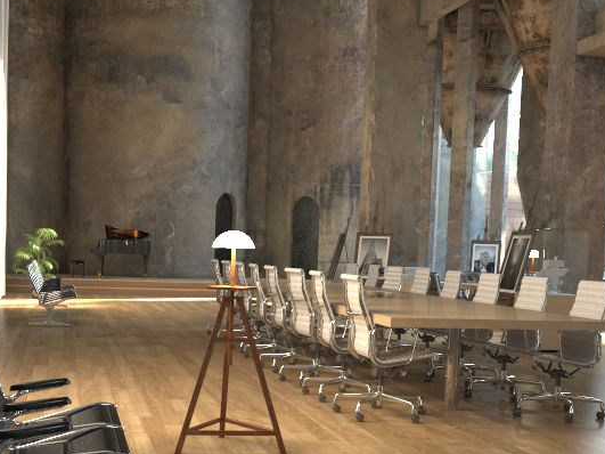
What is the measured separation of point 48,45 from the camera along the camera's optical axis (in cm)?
2613

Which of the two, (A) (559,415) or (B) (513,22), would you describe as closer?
(A) (559,415)

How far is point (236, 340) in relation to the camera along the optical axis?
576 cm

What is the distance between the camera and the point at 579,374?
33.9ft

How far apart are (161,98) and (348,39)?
5229 millimetres

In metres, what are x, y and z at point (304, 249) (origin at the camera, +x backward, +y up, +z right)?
(-27.57, -0.62, 0.06)

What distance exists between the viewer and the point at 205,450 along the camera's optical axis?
5.75 meters

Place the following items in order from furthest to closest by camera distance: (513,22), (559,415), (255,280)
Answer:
(513,22)
(255,280)
(559,415)

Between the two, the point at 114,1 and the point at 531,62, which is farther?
the point at 114,1

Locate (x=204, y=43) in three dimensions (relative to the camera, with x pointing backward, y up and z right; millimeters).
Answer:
(-26298, 4663, -2537)

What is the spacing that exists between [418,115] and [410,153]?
30.1 inches

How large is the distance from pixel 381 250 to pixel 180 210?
8650 mm

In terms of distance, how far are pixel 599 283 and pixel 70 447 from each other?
4.89 m

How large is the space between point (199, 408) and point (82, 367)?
2.51 m

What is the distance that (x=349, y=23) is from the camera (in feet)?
89.2

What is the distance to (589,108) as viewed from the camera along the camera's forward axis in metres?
13.8

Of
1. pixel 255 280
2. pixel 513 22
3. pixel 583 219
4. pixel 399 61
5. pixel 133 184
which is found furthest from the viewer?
pixel 133 184

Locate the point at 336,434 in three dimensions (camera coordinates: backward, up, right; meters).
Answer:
(-6.44, -1.34, 0.22)

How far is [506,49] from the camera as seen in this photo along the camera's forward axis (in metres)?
22.5

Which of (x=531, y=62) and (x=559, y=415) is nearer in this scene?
(x=559, y=415)

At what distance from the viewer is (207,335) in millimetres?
13236

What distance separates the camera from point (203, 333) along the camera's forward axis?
13.6 m

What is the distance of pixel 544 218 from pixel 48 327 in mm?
7060
